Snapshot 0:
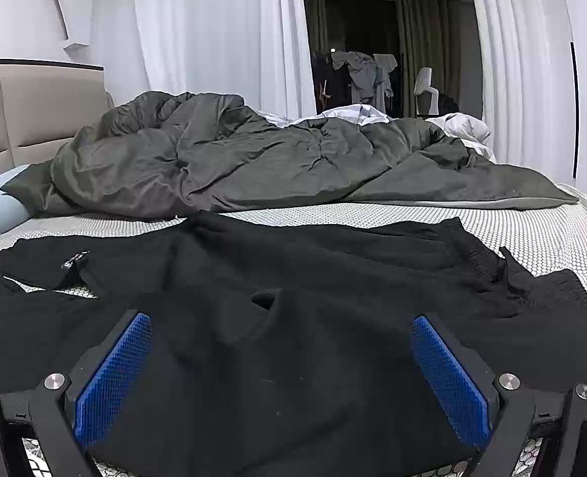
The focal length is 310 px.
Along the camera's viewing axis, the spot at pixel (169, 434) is 0.15 meters out.
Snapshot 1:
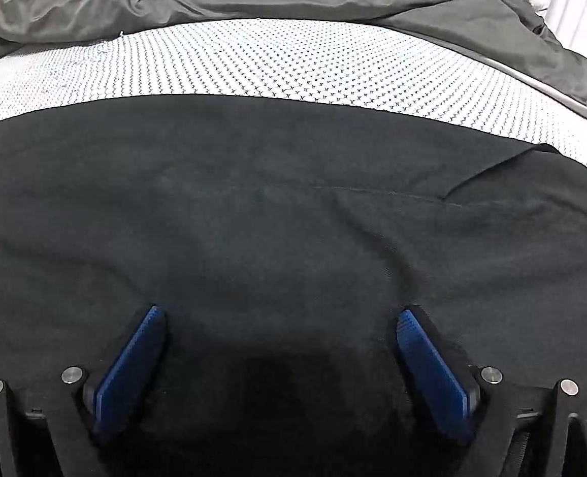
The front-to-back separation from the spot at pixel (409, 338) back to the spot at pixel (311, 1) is 0.23 meters.
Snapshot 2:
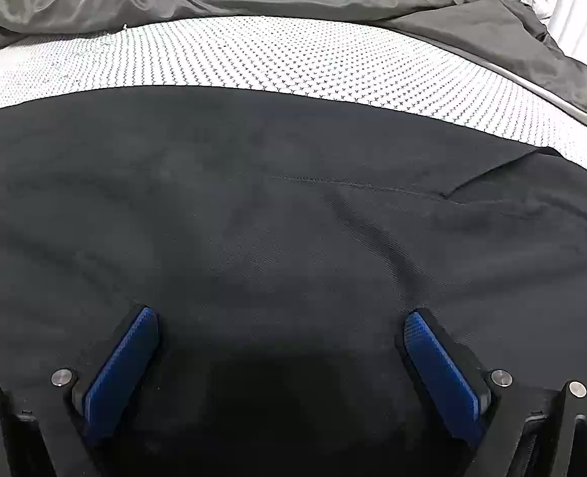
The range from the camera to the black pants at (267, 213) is 0.15 meters.
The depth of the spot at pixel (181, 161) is 0.16 meters.
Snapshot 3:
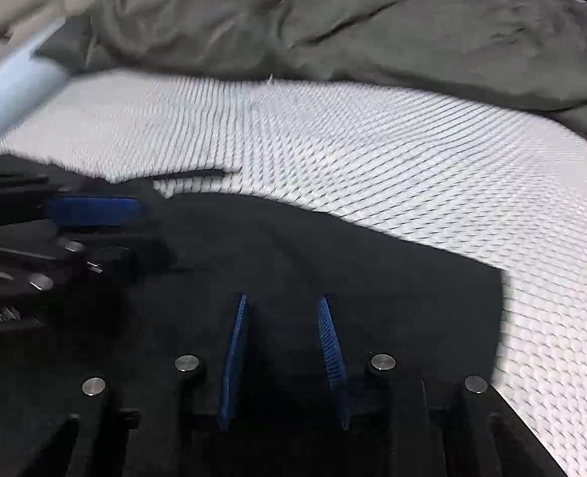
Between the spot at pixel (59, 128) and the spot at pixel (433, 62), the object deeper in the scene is the spot at pixel (59, 128).
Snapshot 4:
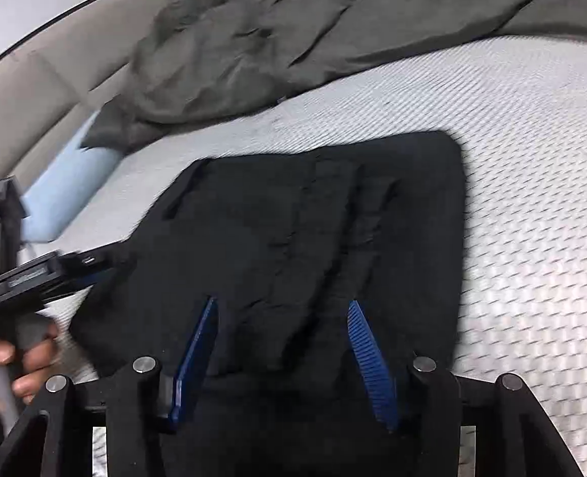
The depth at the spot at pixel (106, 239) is 0.47 meters.
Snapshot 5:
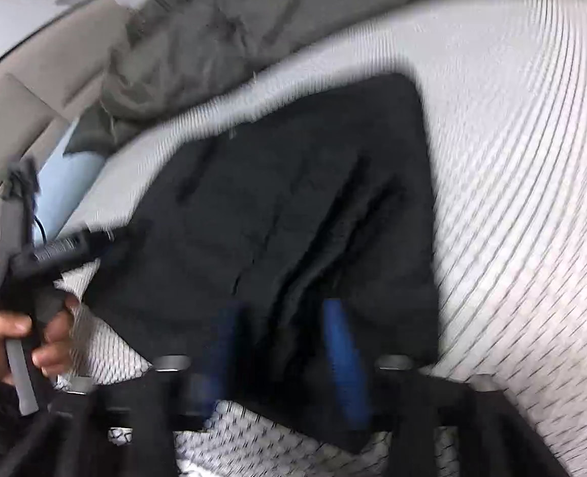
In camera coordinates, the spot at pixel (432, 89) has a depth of 0.24 meters.
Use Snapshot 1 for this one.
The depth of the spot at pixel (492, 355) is 0.11 meters.
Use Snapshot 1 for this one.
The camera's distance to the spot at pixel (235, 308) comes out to 0.12 meters.
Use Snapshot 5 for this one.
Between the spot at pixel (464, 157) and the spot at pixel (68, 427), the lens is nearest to the spot at pixel (68, 427).
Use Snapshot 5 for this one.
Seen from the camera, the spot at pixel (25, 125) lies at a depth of 0.87 meters.
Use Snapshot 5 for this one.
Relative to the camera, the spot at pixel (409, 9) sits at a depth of 0.38 meters.
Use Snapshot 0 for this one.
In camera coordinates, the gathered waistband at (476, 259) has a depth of 0.33 meters.
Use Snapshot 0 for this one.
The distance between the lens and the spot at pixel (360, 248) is 0.42 meters.
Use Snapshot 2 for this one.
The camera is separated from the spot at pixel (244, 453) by 0.09 meters.
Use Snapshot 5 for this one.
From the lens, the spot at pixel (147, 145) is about 0.63 meters away.
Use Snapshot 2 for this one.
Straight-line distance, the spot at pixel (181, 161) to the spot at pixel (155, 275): 0.07 meters.
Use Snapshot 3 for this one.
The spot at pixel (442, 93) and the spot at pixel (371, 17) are 0.14 meters apart.
